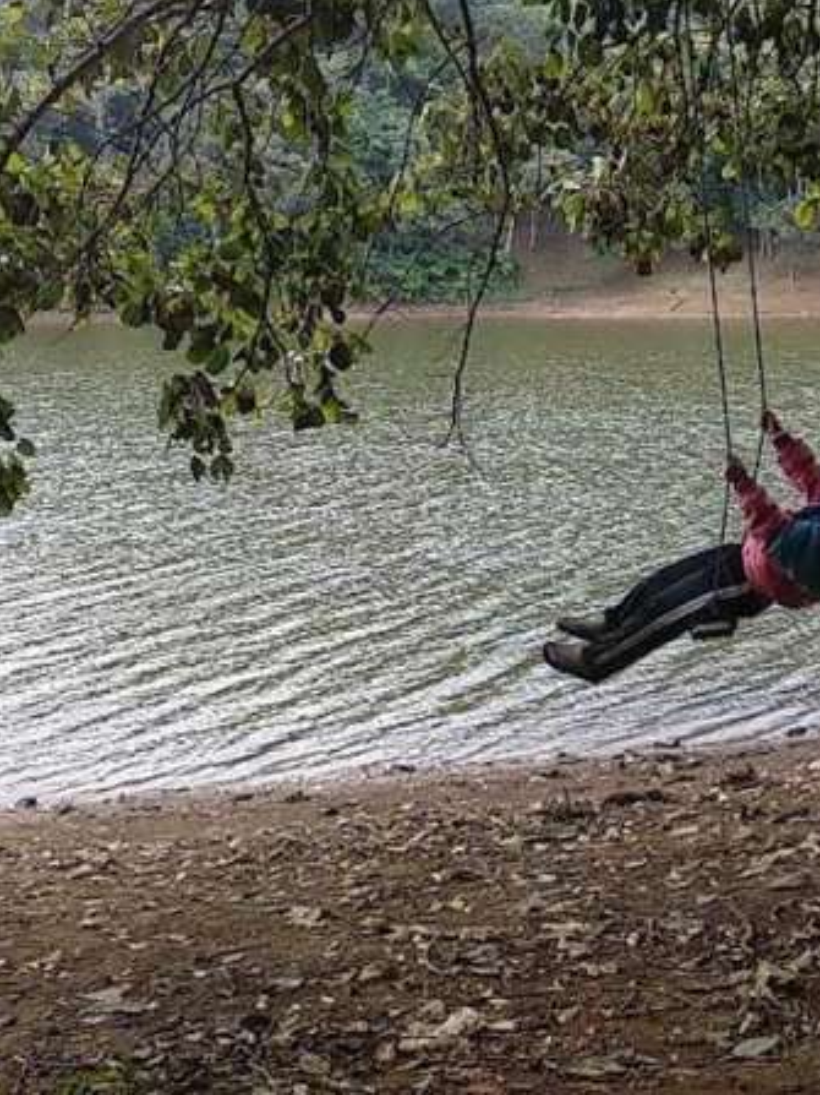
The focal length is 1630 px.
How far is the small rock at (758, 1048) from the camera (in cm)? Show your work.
Endpoints: (731, 1051), (778, 1044)
Physical size ≈ 12.2 cm
Size in the image = √((778 − 731)² + (1051 − 1044)²) = 48 px
Depth = focal length × physical size / size in the image = 1630 × 12.2 / 48 = 414.3 cm
